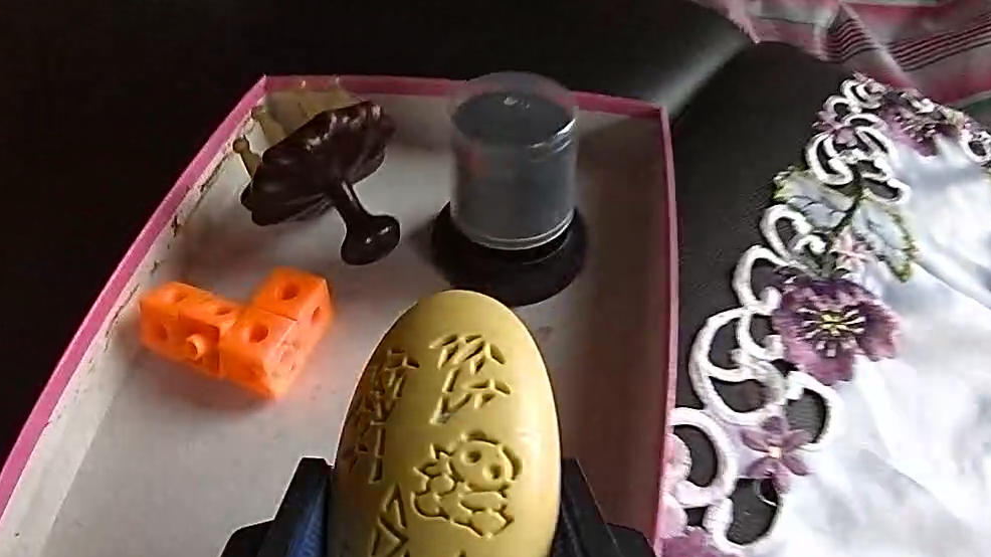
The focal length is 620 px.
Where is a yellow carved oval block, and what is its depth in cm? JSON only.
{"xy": [451, 482], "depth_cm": 9.7}
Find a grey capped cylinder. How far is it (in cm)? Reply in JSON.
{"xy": [517, 180], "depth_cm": 18.6}
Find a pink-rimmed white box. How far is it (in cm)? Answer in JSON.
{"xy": [49, 411], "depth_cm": 17.8}
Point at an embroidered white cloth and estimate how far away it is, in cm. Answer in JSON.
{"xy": [954, 411], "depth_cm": 17.8}
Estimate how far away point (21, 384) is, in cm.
22.3
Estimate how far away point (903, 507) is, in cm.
16.1
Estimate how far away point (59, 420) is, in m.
0.182
